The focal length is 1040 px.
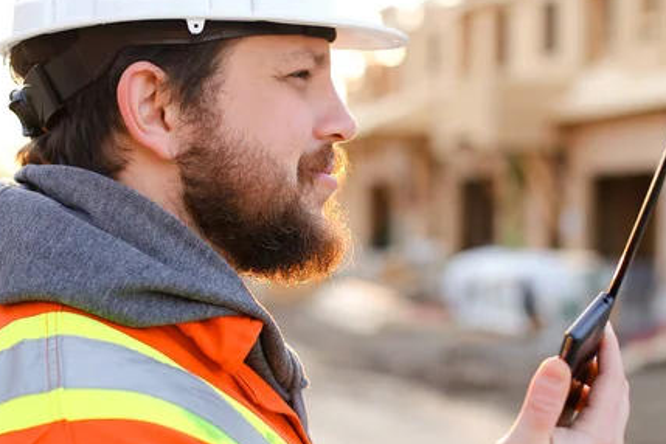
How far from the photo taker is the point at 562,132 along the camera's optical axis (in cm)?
2051

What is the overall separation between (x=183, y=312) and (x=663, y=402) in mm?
11035

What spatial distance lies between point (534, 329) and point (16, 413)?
16.0 m

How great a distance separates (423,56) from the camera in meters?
28.0

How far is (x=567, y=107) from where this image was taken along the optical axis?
19.7 meters

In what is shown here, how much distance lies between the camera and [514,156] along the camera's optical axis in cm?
2117

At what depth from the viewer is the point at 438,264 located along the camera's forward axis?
970 inches

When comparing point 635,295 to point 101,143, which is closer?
point 101,143

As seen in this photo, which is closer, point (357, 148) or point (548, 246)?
point (548, 246)

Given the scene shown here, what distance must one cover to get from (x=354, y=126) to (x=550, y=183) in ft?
63.5

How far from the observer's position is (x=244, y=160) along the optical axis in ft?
6.01

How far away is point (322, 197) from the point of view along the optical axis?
6.46 ft

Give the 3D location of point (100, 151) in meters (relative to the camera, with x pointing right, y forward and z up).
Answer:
(-0.41, 1.83, 0.12)

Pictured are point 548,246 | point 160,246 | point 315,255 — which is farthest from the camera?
point 548,246

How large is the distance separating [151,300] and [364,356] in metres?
14.3

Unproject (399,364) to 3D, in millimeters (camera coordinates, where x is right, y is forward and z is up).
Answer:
(957, 14974, -2036)

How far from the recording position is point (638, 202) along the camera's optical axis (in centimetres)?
2028

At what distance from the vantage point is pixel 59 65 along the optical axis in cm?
186

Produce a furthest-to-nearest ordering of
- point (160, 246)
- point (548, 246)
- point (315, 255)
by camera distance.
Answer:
point (548, 246) → point (315, 255) → point (160, 246)

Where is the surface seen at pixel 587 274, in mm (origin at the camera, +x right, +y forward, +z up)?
(4169, 17076, -851)

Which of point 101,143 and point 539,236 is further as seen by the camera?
point 539,236

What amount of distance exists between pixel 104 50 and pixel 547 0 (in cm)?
2082

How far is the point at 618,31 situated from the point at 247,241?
60.0 ft
